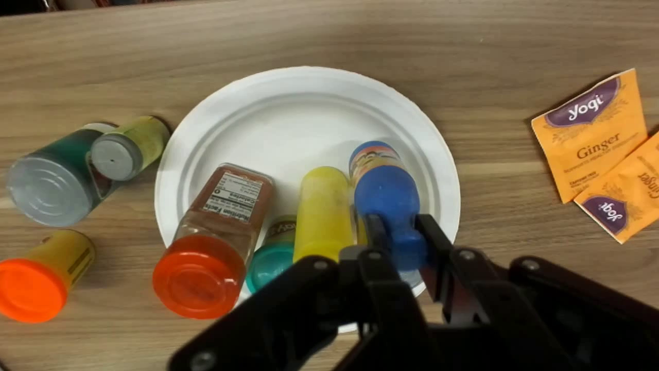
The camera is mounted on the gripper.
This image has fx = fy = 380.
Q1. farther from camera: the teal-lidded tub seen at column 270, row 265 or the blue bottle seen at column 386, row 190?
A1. teal-lidded tub

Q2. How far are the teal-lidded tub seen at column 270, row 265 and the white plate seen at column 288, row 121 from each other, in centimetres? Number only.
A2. 9.7

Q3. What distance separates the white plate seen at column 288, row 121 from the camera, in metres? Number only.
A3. 0.257

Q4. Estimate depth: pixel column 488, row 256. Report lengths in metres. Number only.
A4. 0.310

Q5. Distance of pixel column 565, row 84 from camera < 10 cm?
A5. no

